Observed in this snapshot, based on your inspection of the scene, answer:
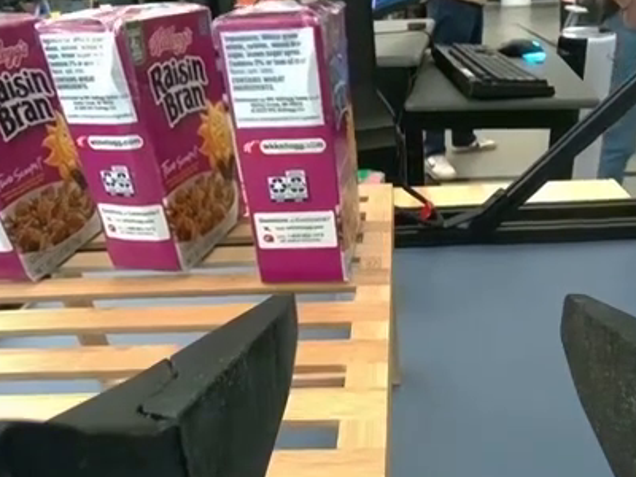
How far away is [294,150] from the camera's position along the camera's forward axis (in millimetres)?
217

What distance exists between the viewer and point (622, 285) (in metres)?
0.483

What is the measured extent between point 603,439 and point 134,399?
0.250 ft

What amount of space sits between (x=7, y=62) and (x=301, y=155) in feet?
0.518

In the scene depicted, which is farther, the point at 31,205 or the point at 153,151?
the point at 31,205

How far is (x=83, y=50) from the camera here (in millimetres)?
223

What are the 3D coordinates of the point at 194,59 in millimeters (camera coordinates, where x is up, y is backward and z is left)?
(90, -266, 61)

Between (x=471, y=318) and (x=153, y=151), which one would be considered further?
(x=471, y=318)

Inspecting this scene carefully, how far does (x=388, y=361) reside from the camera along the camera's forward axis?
0.659 feet

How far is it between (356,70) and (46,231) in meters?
0.339

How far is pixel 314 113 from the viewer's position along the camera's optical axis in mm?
208

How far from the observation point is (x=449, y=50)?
1.190 m

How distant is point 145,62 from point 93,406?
0.198m

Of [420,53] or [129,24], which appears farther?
[420,53]

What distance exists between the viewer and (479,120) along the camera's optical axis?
35.69 inches

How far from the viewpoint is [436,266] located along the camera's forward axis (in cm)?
55.9

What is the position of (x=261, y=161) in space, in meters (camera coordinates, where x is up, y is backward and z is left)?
(0.033, -0.222, 0.023)
